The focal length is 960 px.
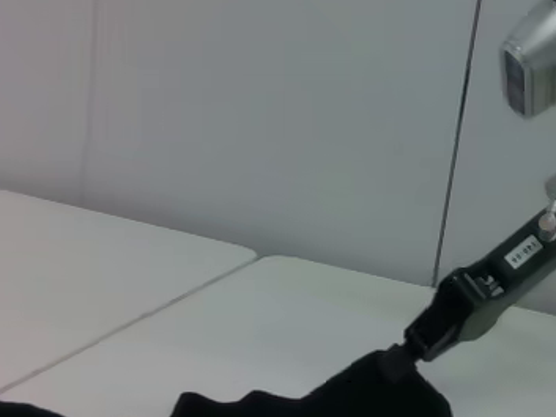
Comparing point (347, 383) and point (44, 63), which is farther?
point (44, 63)

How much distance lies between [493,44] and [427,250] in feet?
0.66

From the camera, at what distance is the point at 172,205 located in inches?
39.12

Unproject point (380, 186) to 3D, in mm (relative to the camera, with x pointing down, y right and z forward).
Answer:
(-21, 98, 912)

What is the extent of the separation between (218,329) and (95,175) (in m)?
0.35

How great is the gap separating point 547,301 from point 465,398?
0.25 m

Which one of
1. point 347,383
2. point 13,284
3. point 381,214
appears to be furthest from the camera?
point 381,214

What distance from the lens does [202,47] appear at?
95.0cm

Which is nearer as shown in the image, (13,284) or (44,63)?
(13,284)

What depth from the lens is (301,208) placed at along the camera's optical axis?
945 mm

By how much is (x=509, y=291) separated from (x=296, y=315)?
0.27 m

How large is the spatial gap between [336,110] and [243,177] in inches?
4.67

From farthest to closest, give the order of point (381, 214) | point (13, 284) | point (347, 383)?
1. point (381, 214)
2. point (13, 284)
3. point (347, 383)

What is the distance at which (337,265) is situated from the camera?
939 millimetres

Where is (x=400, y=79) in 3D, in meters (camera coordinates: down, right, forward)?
(-0.120, 0.114, 0.887)

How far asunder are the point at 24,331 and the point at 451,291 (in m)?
0.31

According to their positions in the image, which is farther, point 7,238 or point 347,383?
point 7,238

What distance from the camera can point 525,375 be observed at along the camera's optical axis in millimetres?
707

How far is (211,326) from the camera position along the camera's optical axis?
73.0 cm

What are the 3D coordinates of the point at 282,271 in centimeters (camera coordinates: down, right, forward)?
(5.9, 0.4, 88.8)

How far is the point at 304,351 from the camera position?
70.1cm

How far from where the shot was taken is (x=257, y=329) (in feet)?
2.40

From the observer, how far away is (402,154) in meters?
0.90
